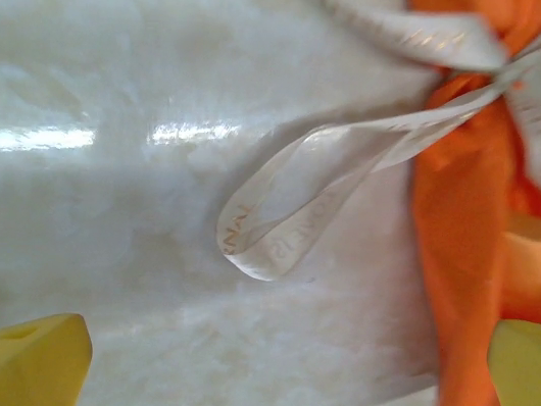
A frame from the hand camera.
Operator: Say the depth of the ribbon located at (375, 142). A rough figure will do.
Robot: 24 centimeters
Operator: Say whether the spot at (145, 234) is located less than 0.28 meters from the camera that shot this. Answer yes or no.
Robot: yes
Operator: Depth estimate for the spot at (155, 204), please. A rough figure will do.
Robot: 21 centimeters
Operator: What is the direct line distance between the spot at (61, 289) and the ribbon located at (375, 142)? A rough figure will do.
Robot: 19 centimeters
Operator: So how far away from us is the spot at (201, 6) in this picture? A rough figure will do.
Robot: 19 centimeters
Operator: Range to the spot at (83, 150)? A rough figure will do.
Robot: 19 centimeters
